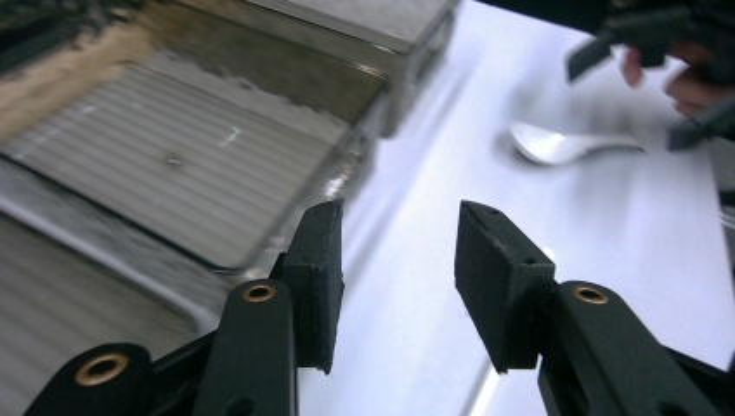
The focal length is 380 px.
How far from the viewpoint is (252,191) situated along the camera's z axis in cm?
26.2

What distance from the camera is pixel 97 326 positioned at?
0.197m

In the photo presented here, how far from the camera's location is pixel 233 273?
146 millimetres

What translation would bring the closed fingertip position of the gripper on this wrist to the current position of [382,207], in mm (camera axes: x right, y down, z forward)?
(1, -8, 152)

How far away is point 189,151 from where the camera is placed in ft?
0.918

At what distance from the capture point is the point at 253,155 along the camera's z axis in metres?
0.282

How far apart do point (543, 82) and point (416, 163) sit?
18.5 cm

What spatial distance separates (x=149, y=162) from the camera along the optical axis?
0.271m

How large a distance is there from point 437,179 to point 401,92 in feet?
0.229

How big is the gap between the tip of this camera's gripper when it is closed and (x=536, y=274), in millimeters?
48

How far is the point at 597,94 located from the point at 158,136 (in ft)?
1.319

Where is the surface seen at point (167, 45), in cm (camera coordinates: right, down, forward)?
(-16.3, -13.2, 30.4)

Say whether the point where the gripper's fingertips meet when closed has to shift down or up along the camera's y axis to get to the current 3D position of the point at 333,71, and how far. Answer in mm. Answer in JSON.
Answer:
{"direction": "up", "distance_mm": 97}

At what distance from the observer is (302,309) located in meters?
0.075

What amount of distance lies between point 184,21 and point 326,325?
287 millimetres

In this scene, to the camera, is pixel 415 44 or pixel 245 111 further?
pixel 245 111

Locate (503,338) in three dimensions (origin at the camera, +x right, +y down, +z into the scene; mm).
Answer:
(28, 27, 77)

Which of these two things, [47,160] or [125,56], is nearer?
[47,160]

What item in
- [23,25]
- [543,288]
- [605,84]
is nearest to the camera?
[543,288]

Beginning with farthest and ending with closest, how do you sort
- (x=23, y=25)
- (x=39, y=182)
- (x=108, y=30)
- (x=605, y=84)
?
(x=605, y=84) > (x=108, y=30) > (x=23, y=25) > (x=39, y=182)

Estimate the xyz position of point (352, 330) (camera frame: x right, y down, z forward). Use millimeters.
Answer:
(-8, 69, 213)

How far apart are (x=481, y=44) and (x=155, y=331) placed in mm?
398

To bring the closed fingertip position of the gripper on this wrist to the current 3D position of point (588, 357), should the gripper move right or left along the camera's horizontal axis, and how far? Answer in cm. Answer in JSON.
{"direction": "right", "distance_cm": 2.3}

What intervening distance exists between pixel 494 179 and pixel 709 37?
0.167m

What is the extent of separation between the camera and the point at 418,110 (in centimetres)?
33.2

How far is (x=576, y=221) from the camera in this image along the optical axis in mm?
275

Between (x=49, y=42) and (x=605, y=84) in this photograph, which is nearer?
(x=49, y=42)
